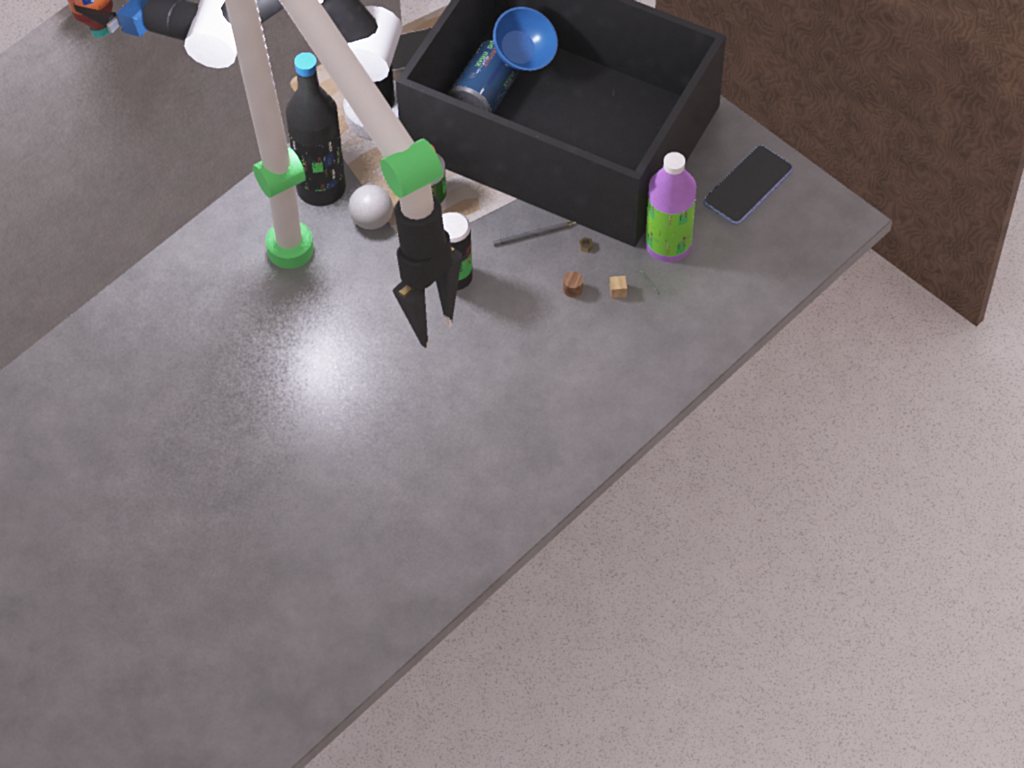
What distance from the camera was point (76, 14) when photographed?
12.717ft

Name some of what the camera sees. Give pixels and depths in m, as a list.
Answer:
- phone (748, 185): 3.884 m
- cylinder (572, 284): 3.770 m

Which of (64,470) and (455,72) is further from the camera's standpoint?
(455,72)

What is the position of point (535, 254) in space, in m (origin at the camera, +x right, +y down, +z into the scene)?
(0.035, -0.194, 3.831)

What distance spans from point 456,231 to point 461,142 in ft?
0.663

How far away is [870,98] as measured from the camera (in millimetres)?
4319

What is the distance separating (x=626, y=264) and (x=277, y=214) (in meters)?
0.525

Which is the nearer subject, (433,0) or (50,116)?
(50,116)

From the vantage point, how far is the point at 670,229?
3.749 meters

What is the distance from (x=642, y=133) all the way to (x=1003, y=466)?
3.087ft

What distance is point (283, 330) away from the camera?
3.764 m

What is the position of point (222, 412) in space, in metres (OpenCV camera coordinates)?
(-0.418, 0.041, 3.690)

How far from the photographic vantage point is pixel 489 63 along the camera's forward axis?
3924 millimetres

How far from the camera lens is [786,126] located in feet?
14.999

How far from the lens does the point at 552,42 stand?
3934mm

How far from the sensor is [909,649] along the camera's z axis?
4.205 metres

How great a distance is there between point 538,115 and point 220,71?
2.129ft

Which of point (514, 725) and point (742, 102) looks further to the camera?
point (742, 102)
